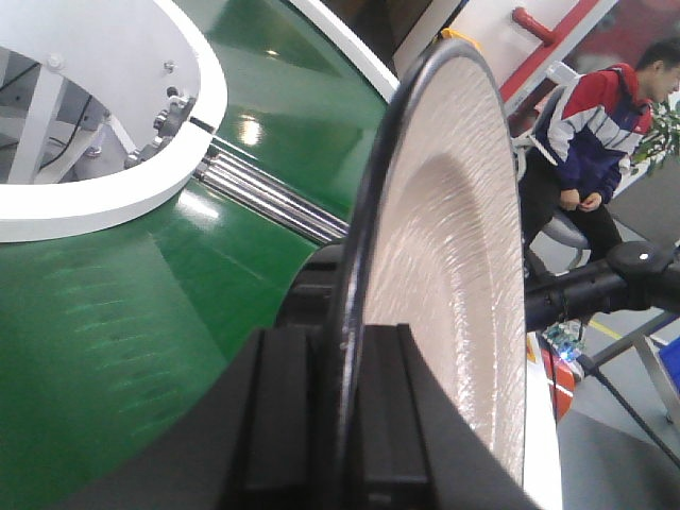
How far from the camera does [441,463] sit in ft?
0.234

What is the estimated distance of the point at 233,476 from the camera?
69 mm

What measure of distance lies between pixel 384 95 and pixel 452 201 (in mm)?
1061

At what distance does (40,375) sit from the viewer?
407 millimetres

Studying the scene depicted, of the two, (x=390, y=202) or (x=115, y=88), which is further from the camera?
(x=115, y=88)

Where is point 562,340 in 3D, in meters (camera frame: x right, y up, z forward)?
(0.350, -0.163, 0.788)

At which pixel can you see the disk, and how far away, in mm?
[457, 244], 221 mm

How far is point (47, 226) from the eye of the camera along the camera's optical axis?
0.467 meters

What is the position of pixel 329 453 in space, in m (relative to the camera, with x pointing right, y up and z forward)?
(0.000, -0.033, 0.078)

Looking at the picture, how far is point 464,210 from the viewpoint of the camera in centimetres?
21.6

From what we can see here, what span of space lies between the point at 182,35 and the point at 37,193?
442 millimetres

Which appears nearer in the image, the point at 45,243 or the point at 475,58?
the point at 475,58

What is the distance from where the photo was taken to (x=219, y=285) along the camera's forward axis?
22.28 inches

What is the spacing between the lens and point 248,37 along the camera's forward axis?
102.4cm

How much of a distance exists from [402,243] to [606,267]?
1.805 feet

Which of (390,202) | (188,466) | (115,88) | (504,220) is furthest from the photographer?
(115,88)

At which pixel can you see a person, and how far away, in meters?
[590, 139], 2.273 meters

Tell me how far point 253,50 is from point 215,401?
3.287 ft

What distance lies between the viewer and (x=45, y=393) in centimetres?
40.0
